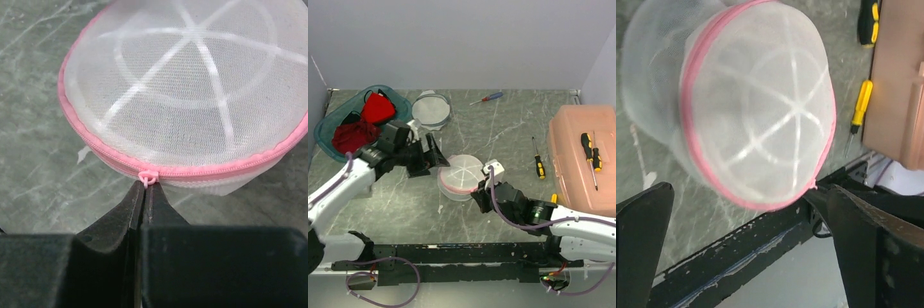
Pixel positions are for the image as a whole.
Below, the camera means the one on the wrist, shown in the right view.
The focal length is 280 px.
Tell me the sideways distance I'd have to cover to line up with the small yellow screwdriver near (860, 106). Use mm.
Right: 189 millimeters.

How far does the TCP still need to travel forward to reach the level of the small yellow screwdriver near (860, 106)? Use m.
0.318 meters.

